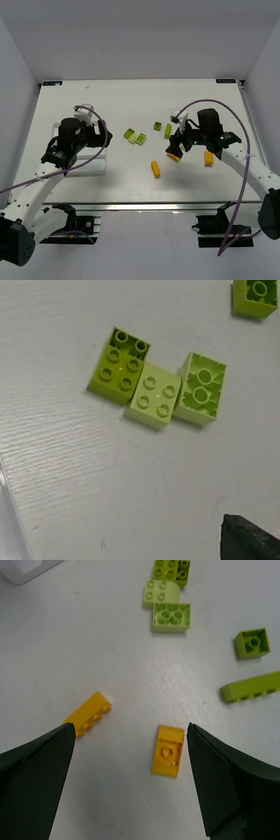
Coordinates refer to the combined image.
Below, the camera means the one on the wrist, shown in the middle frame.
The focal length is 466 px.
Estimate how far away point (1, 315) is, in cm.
34.4
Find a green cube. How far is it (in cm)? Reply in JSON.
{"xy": [254, 292], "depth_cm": 38.3}
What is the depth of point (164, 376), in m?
0.351
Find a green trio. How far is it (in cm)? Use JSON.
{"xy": [151, 385], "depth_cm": 34.5}
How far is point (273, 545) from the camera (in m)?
0.112
